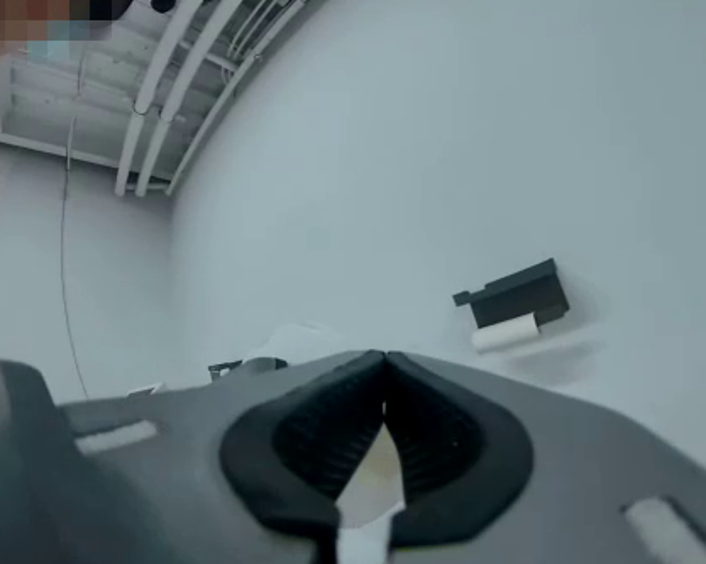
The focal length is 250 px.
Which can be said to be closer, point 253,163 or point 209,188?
point 253,163

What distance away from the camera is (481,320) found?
49.4 centimetres

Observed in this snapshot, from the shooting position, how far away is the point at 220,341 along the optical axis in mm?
1337

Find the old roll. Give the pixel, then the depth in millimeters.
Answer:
(505, 329), 377 millimeters

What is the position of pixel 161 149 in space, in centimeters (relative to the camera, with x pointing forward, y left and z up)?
(201.3, 191.2, 116.9)

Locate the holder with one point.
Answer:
[515, 293]

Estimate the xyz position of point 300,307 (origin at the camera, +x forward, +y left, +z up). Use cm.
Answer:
(87.9, 17.7, -8.7)

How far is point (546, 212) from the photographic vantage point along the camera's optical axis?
40.3 cm

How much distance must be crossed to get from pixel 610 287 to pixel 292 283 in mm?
885

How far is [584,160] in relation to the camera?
33.8 centimetres

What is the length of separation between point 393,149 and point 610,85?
1.813 ft

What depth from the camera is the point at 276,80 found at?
1032 mm

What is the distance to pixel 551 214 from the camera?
39.7cm

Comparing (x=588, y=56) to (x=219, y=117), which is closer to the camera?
(x=588, y=56)

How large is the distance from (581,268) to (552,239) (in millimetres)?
79

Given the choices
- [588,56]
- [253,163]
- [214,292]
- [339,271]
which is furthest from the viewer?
[214,292]

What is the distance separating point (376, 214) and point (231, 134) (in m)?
1.267

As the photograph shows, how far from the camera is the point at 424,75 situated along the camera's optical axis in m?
0.543

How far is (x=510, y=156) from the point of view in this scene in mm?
434
